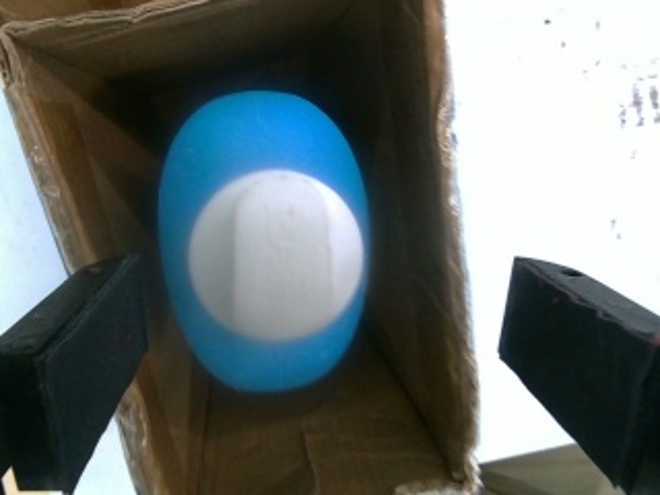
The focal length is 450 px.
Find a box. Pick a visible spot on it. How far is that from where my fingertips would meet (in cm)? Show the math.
Where the fingertips would meet: pixel (316, 278), depth ≈ 11.4 cm
Box: pixel (97, 108), depth ≈ 15.0 cm
Ahead = object depth - fingertip depth = 15.0 - 11.4 = 3.6 cm
Right of the fingertips ≈ -7.0 cm
Down from the fingertips ≈ -5.5 cm
Straight-line distance = sqrt(ahead^2 + right^2 + down^2) = sqrt(3.6^2 + (-7.0)^2 + (-5.5)^2) = 9.6 cm
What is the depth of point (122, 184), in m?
0.156
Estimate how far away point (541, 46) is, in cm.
26.6
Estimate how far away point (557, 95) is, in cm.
27.3
